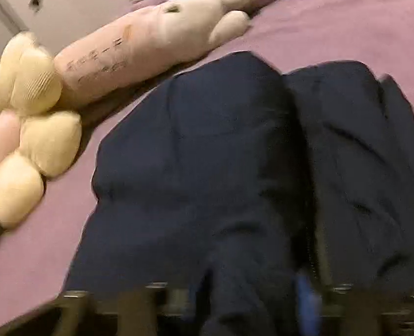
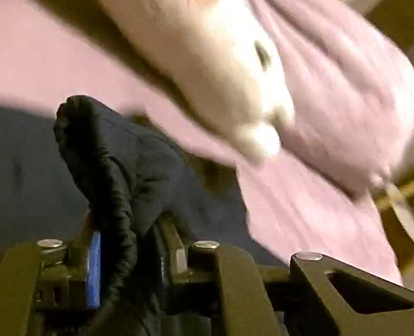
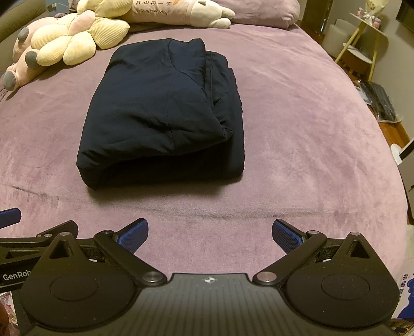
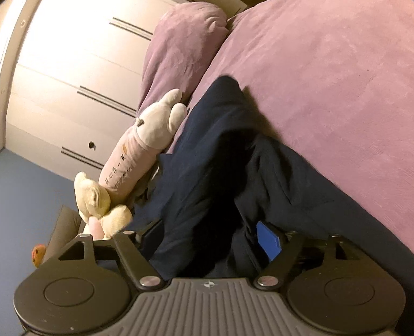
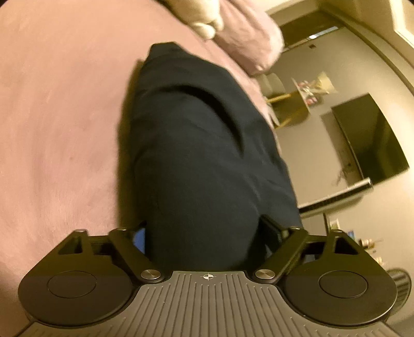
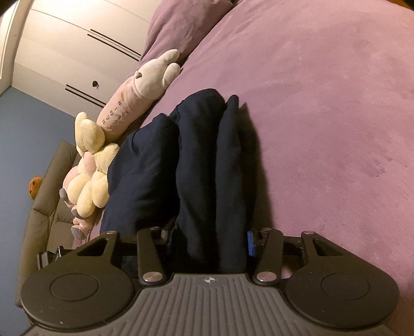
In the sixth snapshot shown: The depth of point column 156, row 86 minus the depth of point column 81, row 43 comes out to -839 millimeters.
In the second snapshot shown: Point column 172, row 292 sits 104 millimeters from the camera.
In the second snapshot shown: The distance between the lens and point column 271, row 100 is 625 millimeters.
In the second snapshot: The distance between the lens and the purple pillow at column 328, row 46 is 769 millimeters.
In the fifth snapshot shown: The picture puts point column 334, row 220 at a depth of 1506 millimeters.
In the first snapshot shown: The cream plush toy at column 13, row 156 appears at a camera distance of 811 millimeters.
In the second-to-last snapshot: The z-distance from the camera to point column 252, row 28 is 584 millimeters.
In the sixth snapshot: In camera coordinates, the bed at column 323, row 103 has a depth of 133 millimeters.
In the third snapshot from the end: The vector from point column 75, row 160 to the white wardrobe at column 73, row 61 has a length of 1232 millimeters.
